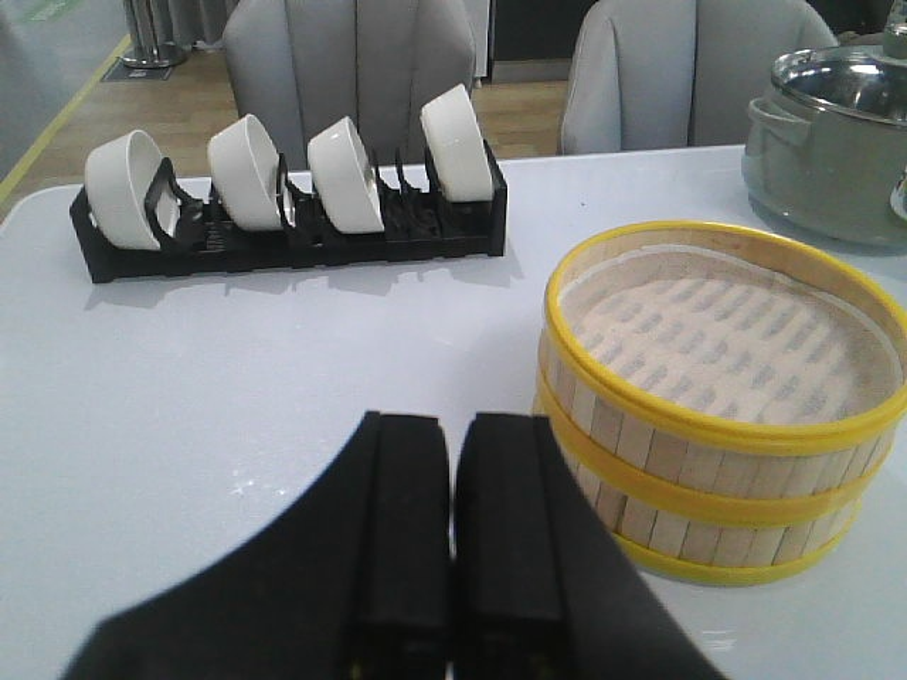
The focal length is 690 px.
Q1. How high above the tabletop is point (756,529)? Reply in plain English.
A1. Its height is 51 mm.

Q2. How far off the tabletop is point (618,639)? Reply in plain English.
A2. Its height is 309 mm.

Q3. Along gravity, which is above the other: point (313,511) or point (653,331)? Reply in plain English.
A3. It's point (313,511).

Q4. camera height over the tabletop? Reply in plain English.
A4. It's 375 mm up.

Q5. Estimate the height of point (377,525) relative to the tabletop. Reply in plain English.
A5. It's 305 mm up.

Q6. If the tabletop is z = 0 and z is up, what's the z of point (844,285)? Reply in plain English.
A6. It's 117 mm up.

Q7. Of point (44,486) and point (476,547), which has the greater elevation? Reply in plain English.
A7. It's point (476,547).

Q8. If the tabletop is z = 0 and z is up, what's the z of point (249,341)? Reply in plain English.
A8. Its height is 0 mm.

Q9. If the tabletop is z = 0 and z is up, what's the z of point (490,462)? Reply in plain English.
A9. Its height is 299 mm.

